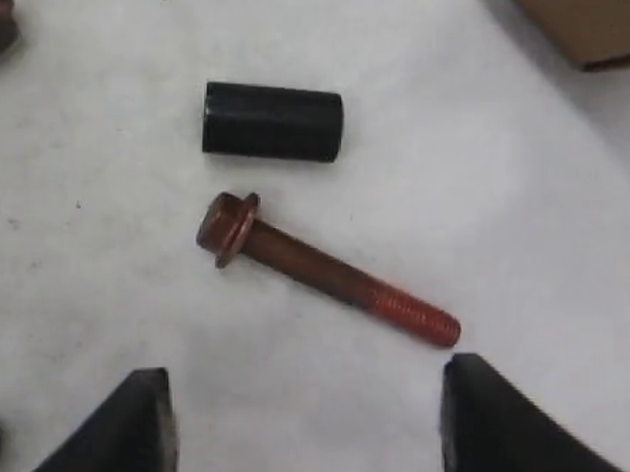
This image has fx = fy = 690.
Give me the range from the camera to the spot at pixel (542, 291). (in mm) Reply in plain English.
From the lens, the spot at pixel (542, 291) is about 213mm away.
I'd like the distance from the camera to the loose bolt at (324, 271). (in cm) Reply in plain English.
The loose bolt at (324, 271) has a depth from the camera of 19.0cm.
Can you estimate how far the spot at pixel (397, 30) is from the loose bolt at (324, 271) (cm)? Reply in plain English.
Measured in 3D, the distance from the loose bolt at (324, 271) to the spot at pixel (397, 30) is 7.4cm.
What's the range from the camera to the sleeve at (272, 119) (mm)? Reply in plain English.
In this image, the depth of the sleeve at (272, 119) is roughly 180mm.
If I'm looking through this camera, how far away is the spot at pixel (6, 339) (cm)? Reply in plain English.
Looking through the camera, the spot at pixel (6, 339) is about 19.6cm away.
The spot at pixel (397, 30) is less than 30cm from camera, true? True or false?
true
